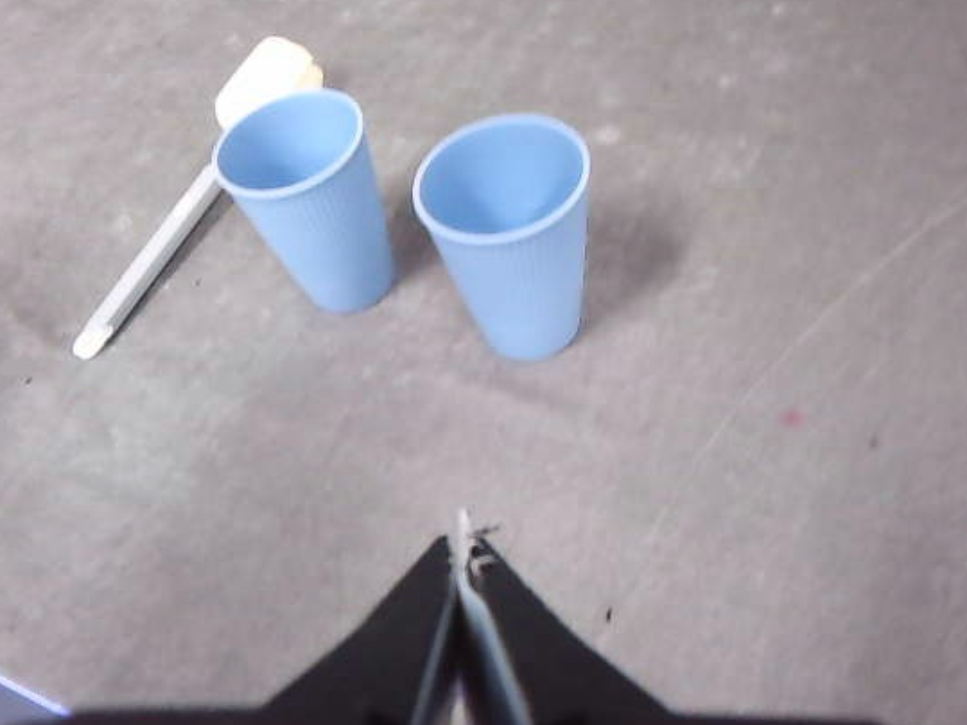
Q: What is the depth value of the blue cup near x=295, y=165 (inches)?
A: Looking through the camera, the blue cup near x=295, y=165 is about 18.2 in away.
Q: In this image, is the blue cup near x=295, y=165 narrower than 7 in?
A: Yes.
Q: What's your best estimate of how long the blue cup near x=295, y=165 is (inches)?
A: Tip to tip, the blue cup near x=295, y=165 measures about 4.6 in.
